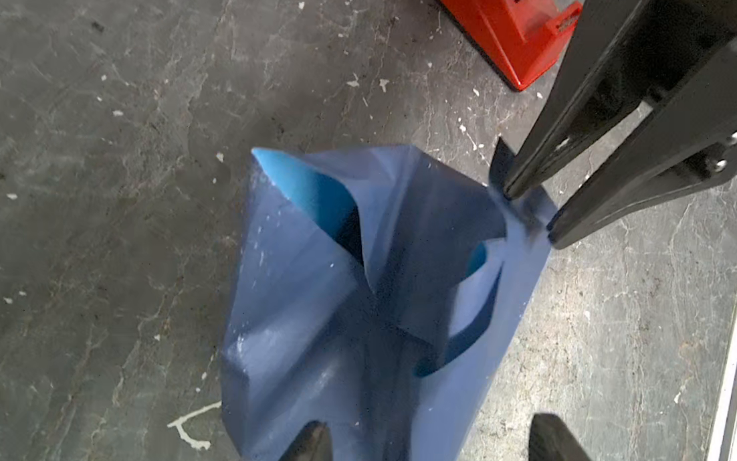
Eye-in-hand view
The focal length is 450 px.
Which one's nearer, the surface at <546, 158> or the surface at <227, 20>?
surface at <546, 158>
Between the surface at <186, 456> and the surface at <611, 259>, what's closest to the camera?
surface at <186, 456>
Checking: how far is the surface at <3, 65> from my camera right now? Measure in inches.
12.5
Which one is more in the foreground, the surface at <481, 430> or the surface at <494, 195>?
surface at <494, 195>
How far do you reckon the surface at <186, 456> is from the surface at <3, 65>? Measure in inches.
10.1
